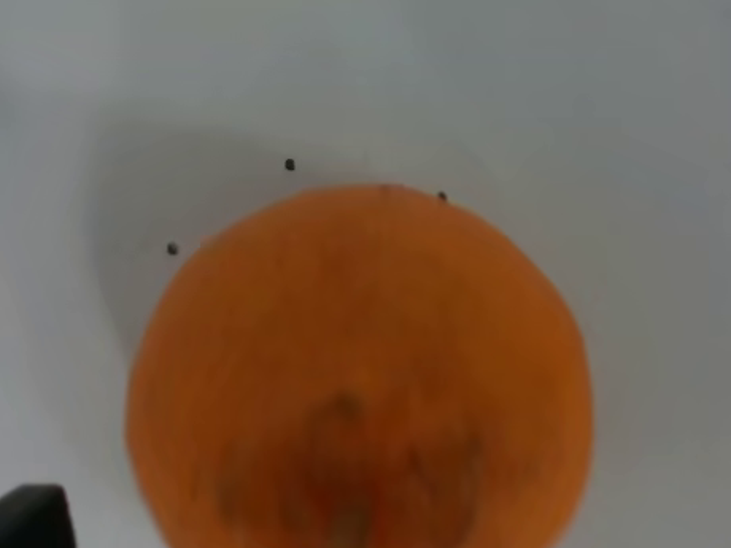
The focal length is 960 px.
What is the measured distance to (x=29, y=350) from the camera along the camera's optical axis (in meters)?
0.202

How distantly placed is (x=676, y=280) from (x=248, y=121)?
0.094 metres

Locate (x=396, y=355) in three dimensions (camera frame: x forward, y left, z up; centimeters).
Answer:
(14.5, -0.5, -1.2)

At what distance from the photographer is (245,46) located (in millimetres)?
202

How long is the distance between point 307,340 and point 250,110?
73 millimetres

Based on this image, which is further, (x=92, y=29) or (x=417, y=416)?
(x=92, y=29)

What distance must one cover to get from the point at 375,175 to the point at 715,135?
0.230 feet

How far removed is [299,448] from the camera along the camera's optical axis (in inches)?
5.42

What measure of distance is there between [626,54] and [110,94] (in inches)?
4.17

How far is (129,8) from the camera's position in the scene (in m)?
0.203

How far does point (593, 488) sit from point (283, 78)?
0.347ft

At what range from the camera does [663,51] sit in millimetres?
198

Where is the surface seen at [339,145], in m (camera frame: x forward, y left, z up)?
(0.200, 0.005, 0.026)

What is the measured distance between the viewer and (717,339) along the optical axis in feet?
0.641

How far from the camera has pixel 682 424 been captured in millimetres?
195

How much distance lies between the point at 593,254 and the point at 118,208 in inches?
3.86

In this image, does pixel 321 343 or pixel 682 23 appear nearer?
pixel 321 343

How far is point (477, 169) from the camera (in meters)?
0.199

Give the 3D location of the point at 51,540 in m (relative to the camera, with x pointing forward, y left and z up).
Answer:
(0.105, 0.034, -0.029)

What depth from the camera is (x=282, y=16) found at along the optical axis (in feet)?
0.661

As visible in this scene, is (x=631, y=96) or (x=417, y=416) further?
(x=631, y=96)
